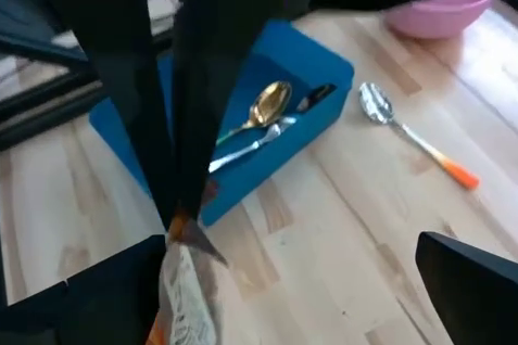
- How far is the fingertip position from the orange-handled spoon at (417, 136), in millimetres?
= 350
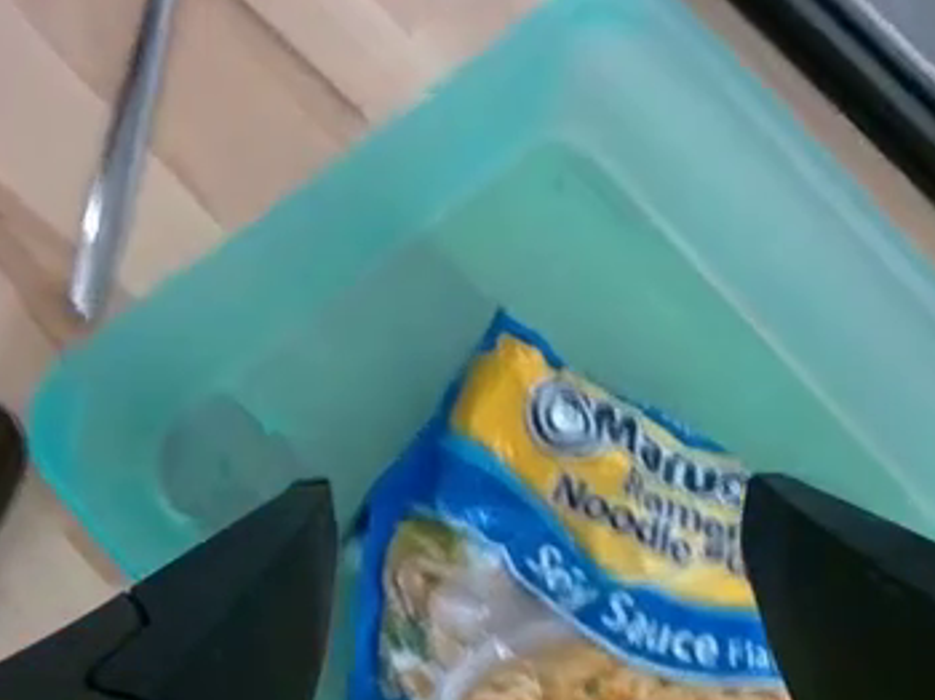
- How far is the fingertip position from the teal tray at (885, 303), in millimetres?
= 217
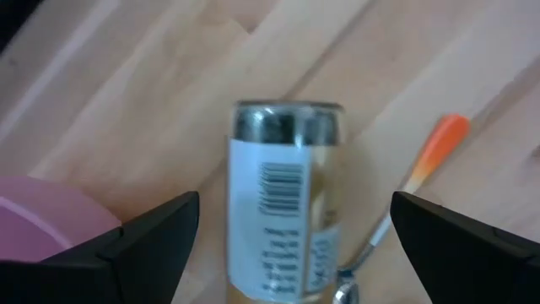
- How far is the fingertip position from the small can at (286, 209), in millimetres?
= 6
